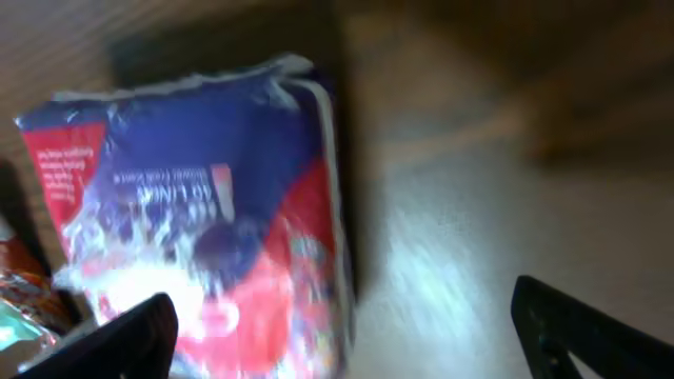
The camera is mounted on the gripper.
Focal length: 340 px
| depth at the point at column 48, row 99 | 7.9 inches |
| range to the point at column 326, row 339 | 5.2 inches |
| the point at column 410, row 270 depth estimate | 6.3 inches |
| the point at column 439, row 211 observed depth | 5.7 inches |
| estimated depth of the point at column 367, row 110 | 5.5 inches |
| the point at column 256, row 114 depth | 4.4 inches |
| estimated depth of the point at column 196, row 42 | 6.2 inches |
| the point at column 326, row 339–the point at column 410, row 270 distance | 2.0 inches |
